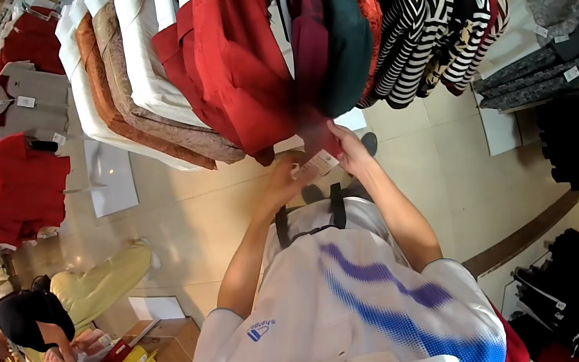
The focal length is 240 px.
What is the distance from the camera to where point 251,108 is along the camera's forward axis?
287 millimetres

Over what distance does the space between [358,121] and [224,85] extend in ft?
4.017

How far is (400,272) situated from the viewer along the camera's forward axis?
0.321m

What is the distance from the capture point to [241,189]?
1217 millimetres

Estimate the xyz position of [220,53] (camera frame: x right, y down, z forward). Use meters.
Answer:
(-0.070, -0.124, 0.207)

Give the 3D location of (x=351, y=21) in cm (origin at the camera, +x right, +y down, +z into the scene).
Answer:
(6.5, -17.2, 21.2)

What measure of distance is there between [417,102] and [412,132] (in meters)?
0.209

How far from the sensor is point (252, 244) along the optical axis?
0.423m

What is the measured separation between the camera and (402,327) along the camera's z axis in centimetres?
19.6

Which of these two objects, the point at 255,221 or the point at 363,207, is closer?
the point at 255,221

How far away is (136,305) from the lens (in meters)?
1.589

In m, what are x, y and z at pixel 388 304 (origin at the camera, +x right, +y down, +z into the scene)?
(0.114, 0.148, 0.240)

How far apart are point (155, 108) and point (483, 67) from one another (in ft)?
7.293

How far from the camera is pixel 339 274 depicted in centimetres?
32.1

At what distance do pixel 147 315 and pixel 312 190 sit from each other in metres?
1.781

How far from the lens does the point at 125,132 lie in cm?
34.7

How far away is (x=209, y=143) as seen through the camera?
1.715ft

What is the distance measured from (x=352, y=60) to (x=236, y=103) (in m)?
0.151

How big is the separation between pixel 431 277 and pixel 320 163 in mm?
286
